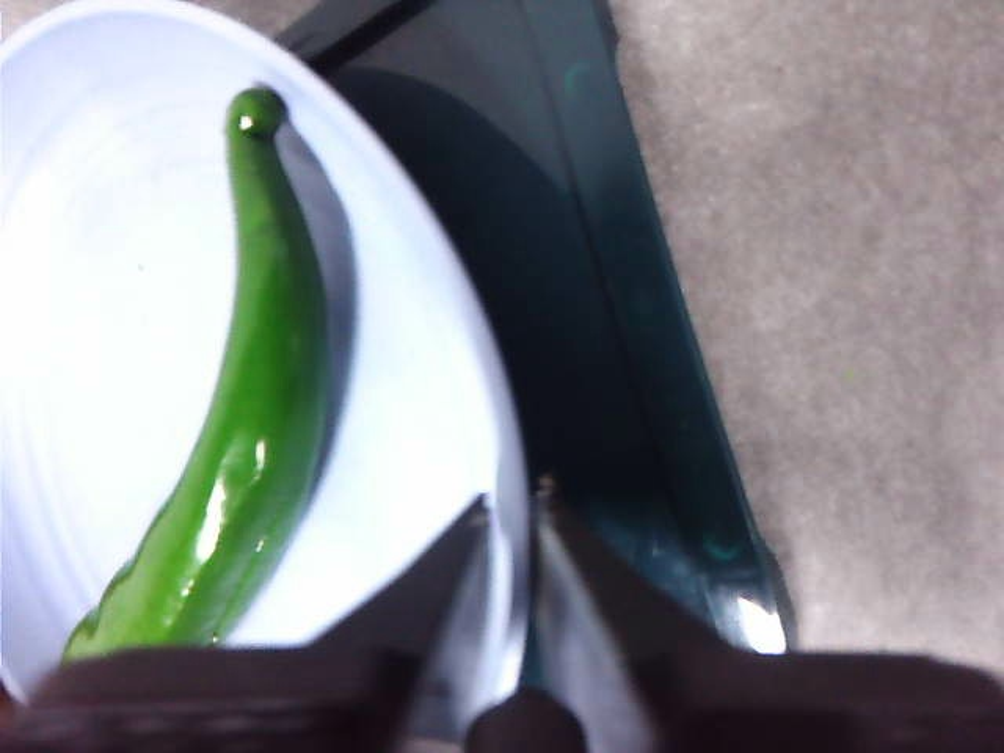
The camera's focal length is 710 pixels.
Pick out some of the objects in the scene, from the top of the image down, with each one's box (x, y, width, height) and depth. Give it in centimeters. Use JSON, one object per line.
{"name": "dark green plastic tray", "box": [279, 0, 512, 649], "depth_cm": 13.7}
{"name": "green chili pepper", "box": [64, 88, 267, 572], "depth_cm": 14.6}

